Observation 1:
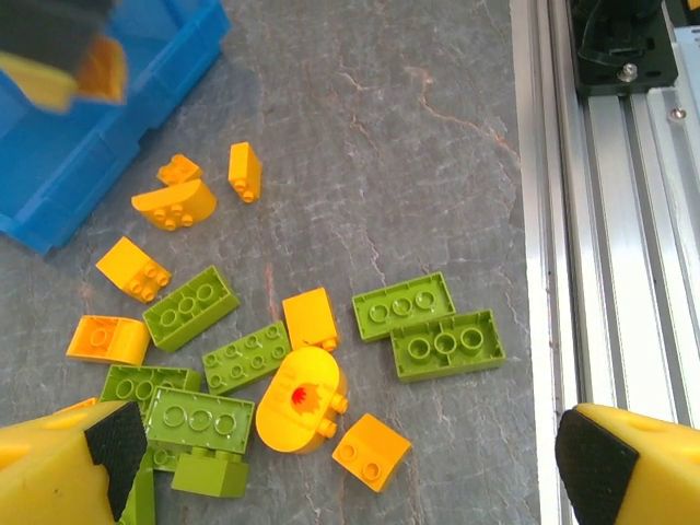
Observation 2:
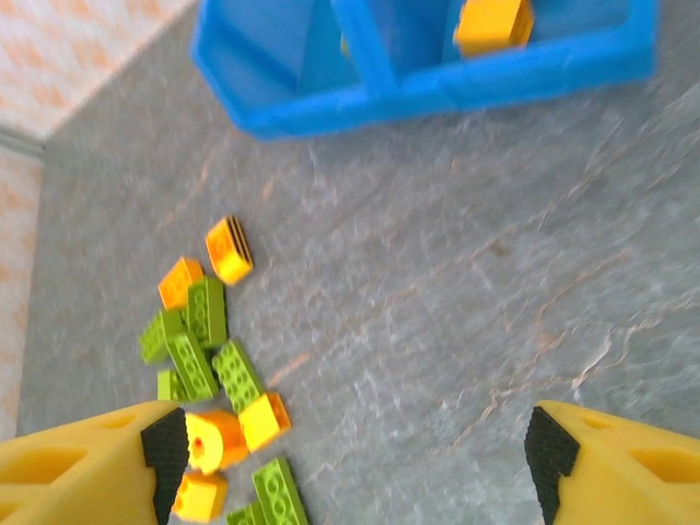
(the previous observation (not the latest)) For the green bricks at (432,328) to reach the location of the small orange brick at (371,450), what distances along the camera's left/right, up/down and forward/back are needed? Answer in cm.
left by 4.2 centimeters, down by 6.1 centimeters and back by 4.0 centimeters
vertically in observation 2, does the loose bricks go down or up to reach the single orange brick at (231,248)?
up
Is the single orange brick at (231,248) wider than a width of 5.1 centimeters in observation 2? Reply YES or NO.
NO
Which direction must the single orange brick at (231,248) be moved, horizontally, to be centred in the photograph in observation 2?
right
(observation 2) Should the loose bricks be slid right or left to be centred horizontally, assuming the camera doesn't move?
right
